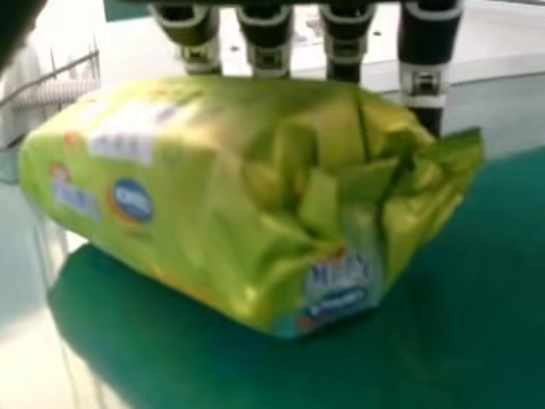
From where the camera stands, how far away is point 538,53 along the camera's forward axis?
0.548 meters

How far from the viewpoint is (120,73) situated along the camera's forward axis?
0.514m

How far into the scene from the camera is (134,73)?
51.3cm

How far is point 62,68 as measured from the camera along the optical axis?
557mm
